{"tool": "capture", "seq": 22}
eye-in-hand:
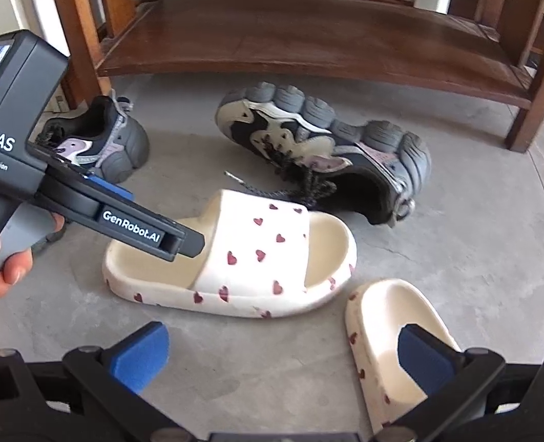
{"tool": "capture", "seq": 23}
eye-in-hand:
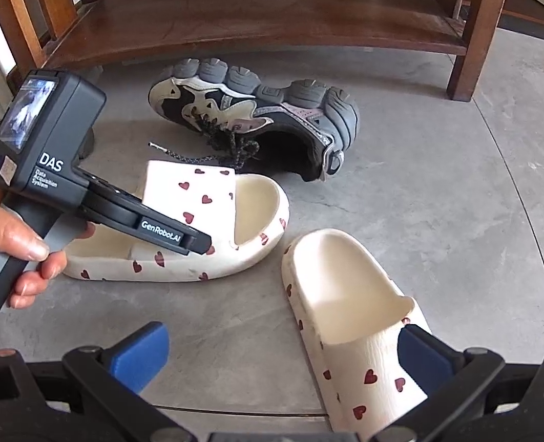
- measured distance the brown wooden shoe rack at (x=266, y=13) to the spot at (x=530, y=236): 47.5 centimeters
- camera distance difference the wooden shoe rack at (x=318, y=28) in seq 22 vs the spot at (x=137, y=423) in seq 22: 48.1 centimeters
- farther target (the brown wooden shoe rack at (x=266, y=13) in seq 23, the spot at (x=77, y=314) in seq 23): the brown wooden shoe rack at (x=266, y=13) in seq 23
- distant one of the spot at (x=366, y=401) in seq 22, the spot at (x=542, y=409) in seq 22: the spot at (x=366, y=401) in seq 22
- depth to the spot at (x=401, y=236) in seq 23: 39.7 centimeters
